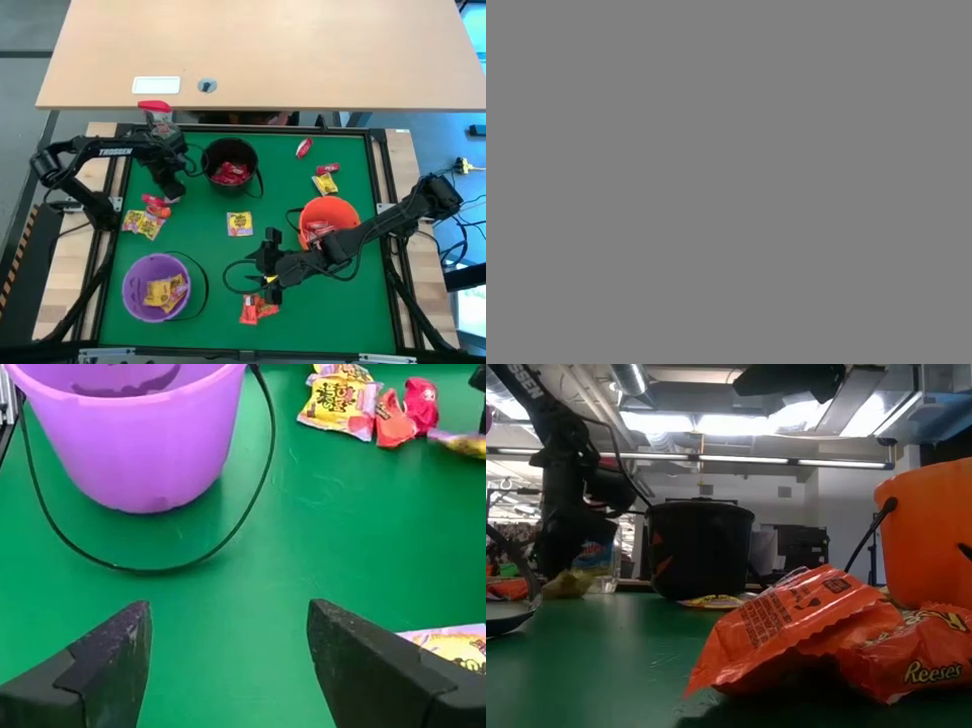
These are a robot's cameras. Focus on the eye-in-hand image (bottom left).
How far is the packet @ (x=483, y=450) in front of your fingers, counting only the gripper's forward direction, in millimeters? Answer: 275 millimeters.
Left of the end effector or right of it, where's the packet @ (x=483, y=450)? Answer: Right.
